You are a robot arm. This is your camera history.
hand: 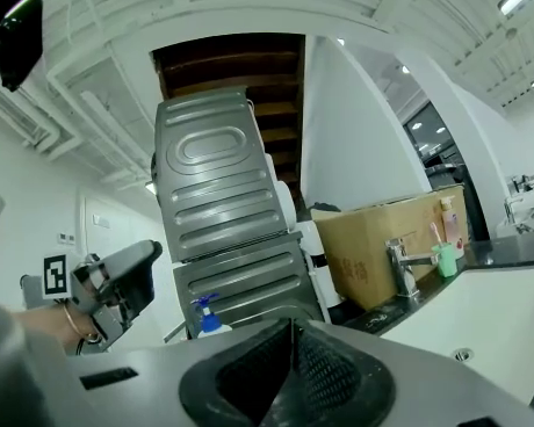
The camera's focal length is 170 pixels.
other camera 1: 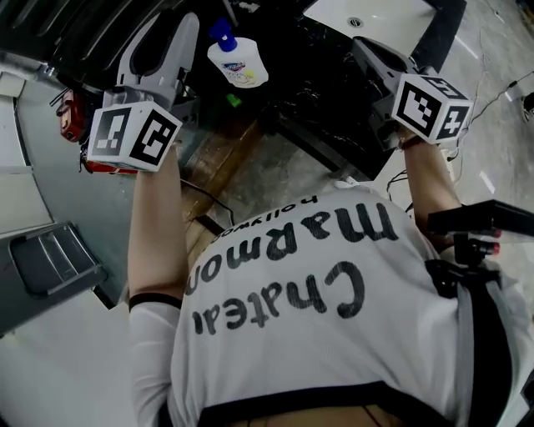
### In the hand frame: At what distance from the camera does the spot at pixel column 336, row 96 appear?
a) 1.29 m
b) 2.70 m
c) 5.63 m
a

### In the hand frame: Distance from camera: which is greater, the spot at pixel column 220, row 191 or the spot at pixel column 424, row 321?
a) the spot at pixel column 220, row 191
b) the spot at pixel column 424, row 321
a

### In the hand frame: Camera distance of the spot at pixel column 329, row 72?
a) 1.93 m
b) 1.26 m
b

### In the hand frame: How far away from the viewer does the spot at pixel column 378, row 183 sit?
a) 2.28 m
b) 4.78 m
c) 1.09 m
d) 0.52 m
c

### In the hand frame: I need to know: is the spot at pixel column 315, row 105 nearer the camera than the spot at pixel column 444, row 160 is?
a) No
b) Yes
b

